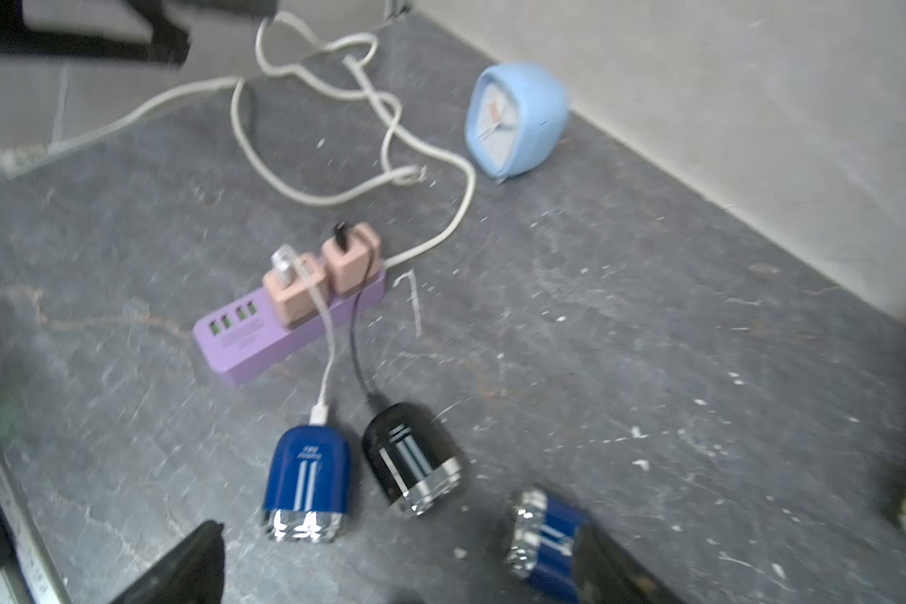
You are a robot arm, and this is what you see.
The side-to-side move that centers the gripper on the blue shaver seen at <309, 479> is 0.064 metres left.
To be level with the blue shaver seen at <309, 479>, the gripper must still advance 0.111 metres.
The lateral offset of the purple power strip from the gripper fingertips is 0.125 metres left.
Projected onto the approach axis, the distance from the fingertips to the purple power strip comes to 0.186 metres.
